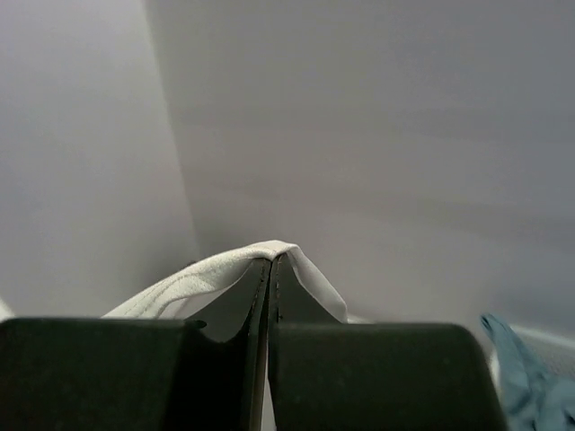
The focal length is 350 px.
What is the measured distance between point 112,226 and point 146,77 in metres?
0.419

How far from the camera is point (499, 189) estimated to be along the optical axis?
0.665 m

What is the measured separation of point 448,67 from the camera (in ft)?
2.051

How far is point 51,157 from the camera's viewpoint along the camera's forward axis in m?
0.797

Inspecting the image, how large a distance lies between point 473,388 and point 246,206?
40.13 inches

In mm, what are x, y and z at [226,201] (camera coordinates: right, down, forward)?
(-186, -59, 1075)

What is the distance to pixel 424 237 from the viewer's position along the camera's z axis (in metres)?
0.788

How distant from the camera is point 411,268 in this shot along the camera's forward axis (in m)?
0.839

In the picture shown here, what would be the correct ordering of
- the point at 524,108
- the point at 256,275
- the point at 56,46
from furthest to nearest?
the point at 56,46
the point at 524,108
the point at 256,275

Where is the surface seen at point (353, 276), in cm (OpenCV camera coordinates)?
(17.6, 14.7, 94.1)

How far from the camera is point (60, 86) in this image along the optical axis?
78.5 cm

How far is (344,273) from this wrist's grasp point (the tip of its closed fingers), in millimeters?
829

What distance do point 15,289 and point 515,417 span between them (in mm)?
1068

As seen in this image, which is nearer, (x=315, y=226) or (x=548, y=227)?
(x=548, y=227)

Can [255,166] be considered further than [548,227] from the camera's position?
Yes

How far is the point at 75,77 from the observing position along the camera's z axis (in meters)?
0.808

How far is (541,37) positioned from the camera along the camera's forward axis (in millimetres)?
543

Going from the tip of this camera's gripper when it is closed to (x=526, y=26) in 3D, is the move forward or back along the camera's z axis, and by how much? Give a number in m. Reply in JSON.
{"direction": "forward", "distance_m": 0.396}

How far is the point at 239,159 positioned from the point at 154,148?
26.1 cm

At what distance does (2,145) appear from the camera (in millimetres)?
715

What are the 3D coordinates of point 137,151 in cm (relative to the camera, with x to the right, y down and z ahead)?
(-41.9, -19.5, 97.8)

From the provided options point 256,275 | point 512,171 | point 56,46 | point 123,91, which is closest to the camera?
point 256,275

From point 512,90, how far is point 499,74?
3.6 centimetres

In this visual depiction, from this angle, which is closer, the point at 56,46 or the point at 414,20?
the point at 414,20

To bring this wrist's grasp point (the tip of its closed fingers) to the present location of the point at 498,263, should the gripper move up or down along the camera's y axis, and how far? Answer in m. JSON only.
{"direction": "down", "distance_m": 0.072}

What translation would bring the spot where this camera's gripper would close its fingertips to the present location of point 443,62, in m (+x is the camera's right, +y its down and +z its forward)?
(0.285, -0.301, 0.476)

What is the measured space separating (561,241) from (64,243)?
1.078 m
